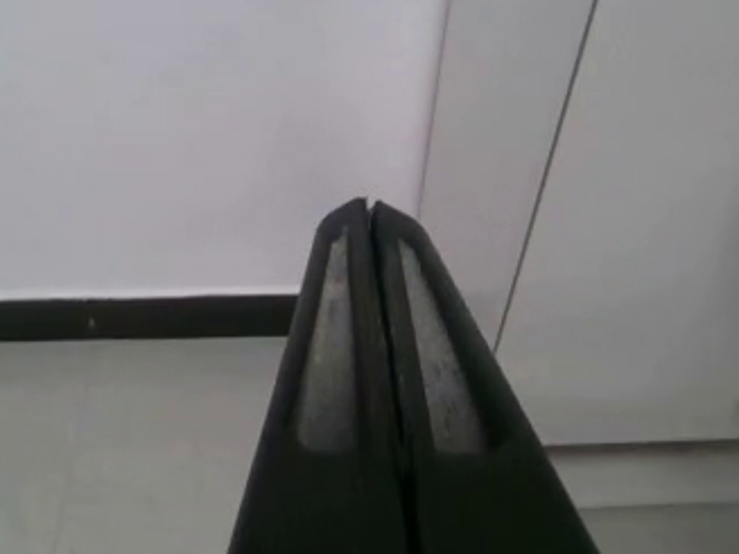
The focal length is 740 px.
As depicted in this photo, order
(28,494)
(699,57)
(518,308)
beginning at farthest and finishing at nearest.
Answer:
1. (28,494)
2. (518,308)
3. (699,57)

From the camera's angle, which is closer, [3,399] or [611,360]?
[611,360]

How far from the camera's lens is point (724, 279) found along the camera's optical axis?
0.523 metres

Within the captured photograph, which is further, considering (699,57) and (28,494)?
(28,494)

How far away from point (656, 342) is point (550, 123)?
0.229 meters

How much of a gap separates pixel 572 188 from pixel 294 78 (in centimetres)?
28.3

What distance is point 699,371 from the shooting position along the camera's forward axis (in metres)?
0.602

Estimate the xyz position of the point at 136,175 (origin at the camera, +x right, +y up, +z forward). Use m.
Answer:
(-0.216, 0.095, 0.663)

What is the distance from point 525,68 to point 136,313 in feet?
1.613

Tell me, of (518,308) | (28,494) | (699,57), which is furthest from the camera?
(28,494)

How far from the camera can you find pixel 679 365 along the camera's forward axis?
59.0 centimetres

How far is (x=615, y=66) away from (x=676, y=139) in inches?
2.72

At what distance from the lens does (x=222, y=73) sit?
610 millimetres

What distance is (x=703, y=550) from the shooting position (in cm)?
73.8

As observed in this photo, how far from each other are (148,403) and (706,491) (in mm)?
575

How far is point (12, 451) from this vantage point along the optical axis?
2.295ft

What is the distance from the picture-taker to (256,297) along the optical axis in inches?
30.58

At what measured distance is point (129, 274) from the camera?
73.7cm

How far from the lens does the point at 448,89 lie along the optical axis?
59.9 centimetres

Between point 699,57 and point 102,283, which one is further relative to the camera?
point 102,283

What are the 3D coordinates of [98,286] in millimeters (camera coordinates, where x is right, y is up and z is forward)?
(-281, -8, 742)

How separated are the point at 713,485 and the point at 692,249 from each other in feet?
1.281

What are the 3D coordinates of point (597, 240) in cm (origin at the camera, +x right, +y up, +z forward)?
(14.2, 2.4, 47.6)
